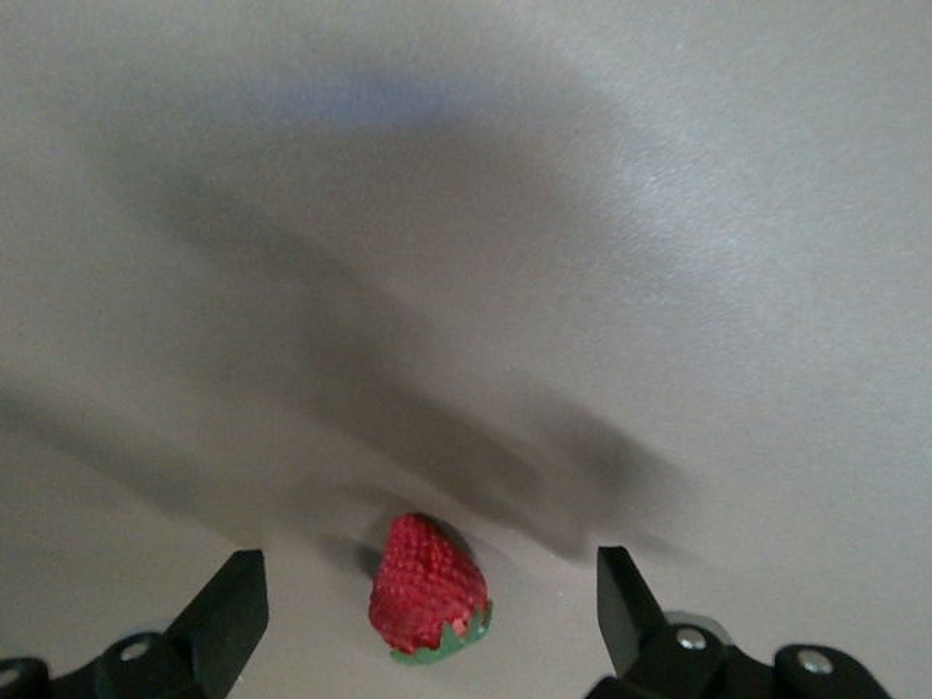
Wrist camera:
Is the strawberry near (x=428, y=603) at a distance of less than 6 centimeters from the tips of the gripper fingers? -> Yes
